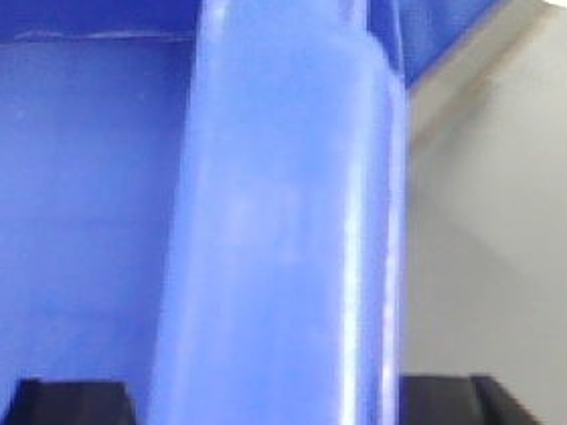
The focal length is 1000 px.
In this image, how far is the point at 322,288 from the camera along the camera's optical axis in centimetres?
10.9

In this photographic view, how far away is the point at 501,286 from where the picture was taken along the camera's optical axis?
1174 mm

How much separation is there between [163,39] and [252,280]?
0.186 metres

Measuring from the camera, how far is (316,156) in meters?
0.102

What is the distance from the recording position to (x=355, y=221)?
11.4 centimetres

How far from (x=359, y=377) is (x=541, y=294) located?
1061 mm

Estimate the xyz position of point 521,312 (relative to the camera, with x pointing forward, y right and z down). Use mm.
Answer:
(1134, 264, 111)

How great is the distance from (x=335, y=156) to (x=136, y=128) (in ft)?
0.699

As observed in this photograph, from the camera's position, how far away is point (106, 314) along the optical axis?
287 mm

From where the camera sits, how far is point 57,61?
30.6 centimetres

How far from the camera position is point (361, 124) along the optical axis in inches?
4.13

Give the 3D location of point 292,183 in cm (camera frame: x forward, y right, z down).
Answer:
(11.4, 0.1, -0.3)

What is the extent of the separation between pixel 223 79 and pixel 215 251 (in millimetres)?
22

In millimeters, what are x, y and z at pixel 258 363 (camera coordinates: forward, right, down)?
(105, -3, 16)

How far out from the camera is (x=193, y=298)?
0.109 m

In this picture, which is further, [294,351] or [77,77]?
[77,77]

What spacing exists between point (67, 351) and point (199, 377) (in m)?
0.156

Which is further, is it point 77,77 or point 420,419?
point 77,77

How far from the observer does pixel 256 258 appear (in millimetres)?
112
